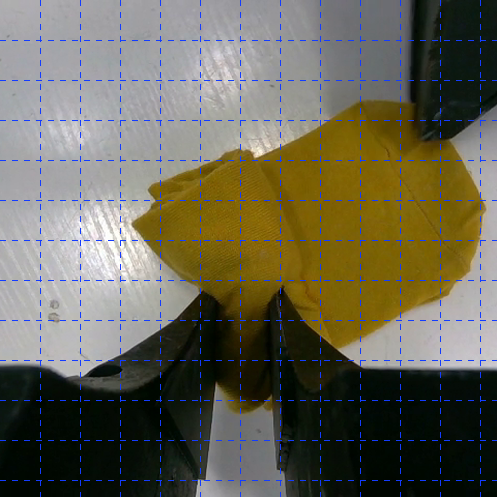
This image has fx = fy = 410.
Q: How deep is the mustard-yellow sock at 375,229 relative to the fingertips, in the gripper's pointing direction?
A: 1.1 inches
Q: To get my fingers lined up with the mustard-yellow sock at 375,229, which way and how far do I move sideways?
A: 2.0 inches right
